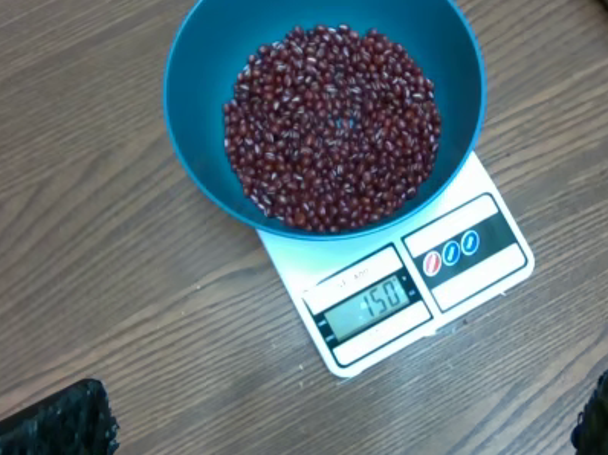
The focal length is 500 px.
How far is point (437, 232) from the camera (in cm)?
32.7
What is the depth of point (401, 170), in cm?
30.0
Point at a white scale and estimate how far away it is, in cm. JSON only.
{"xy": [385, 284], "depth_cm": 32.1}
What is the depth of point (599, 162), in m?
0.357
